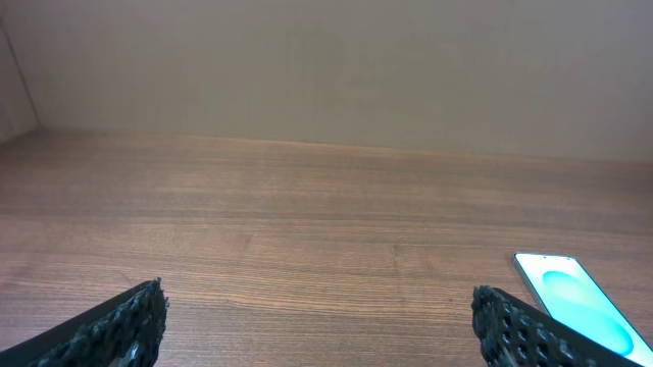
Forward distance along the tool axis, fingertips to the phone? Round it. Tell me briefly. 17 cm from the fingertips.
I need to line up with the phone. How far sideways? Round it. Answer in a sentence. That's 24 cm to the right.
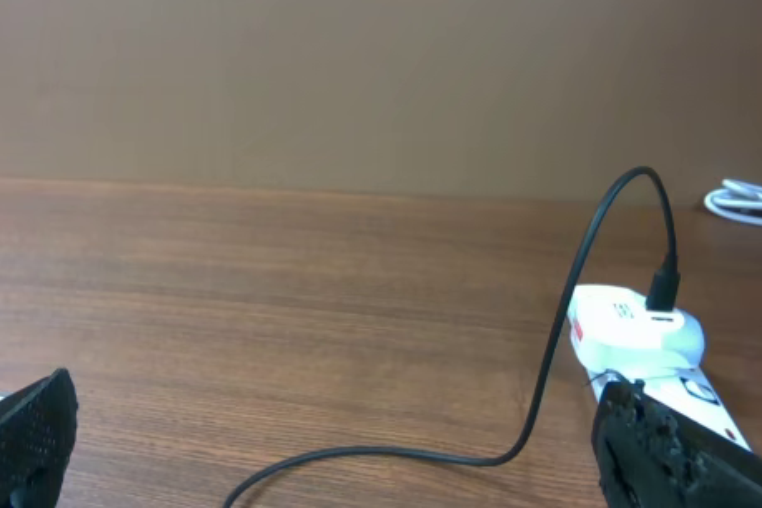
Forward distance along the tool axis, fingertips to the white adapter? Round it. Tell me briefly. 18 cm from the fingertips.
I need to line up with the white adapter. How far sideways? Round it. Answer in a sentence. That's 17 cm to the right.
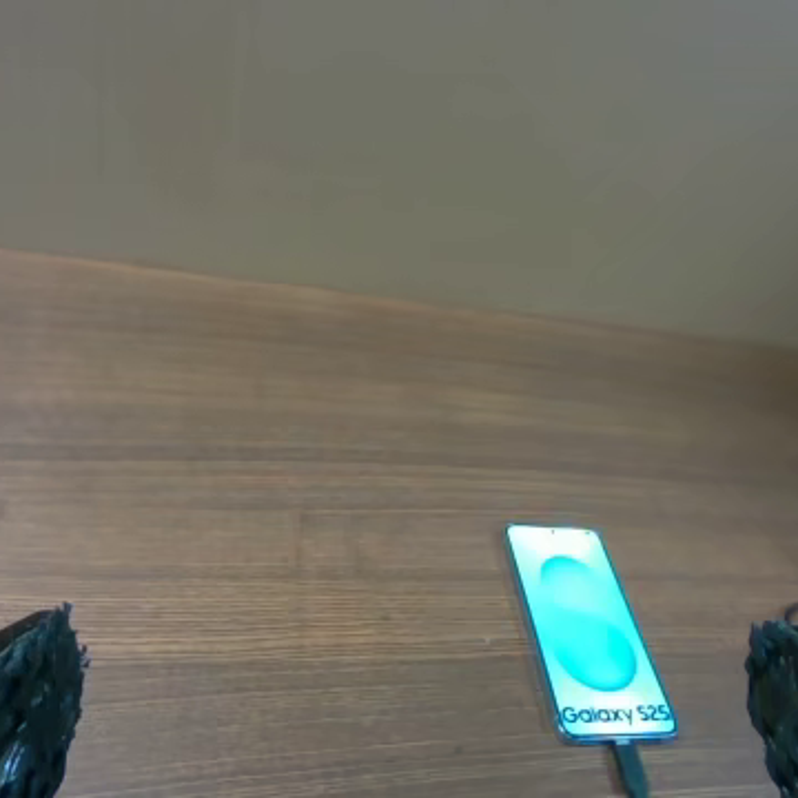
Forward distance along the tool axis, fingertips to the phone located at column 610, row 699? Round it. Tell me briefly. 21 cm from the fingertips.
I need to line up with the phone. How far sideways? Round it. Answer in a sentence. That's 10 cm to the right.
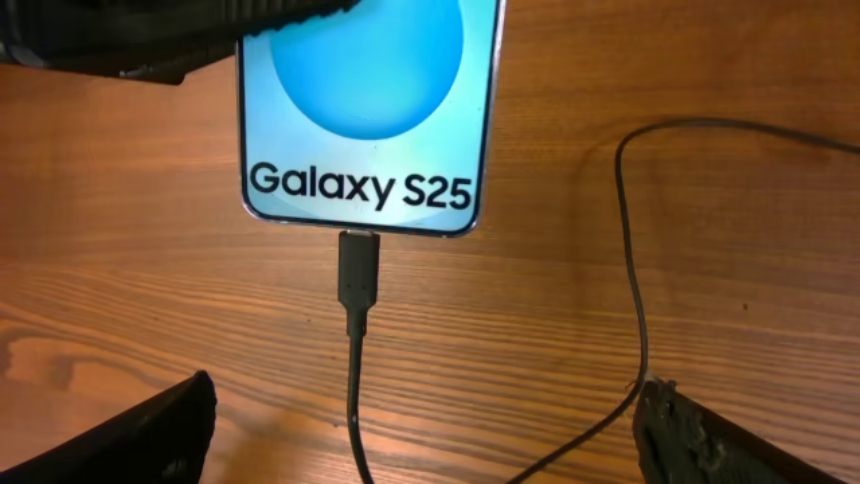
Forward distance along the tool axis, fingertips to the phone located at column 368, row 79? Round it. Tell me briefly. 5 cm from the fingertips.
